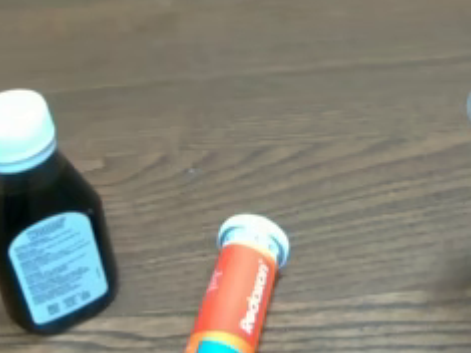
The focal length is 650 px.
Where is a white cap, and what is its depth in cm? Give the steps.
Position in the image: (15, 131)
Edges: (0, 92), (25, 168)
Apparent size = sqrt((25 - 0)^2 + (168 - 92)^2) = 80 px
Actual size: about 3.3 cm
Depth = focal length * actual size / apparent size = 650 * 3.3 / 80 = 26.8 cm
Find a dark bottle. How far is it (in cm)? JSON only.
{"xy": [45, 233], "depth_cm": 26.7}
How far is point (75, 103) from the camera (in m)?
0.47
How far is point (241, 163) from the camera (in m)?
0.39
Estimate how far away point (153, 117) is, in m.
0.44
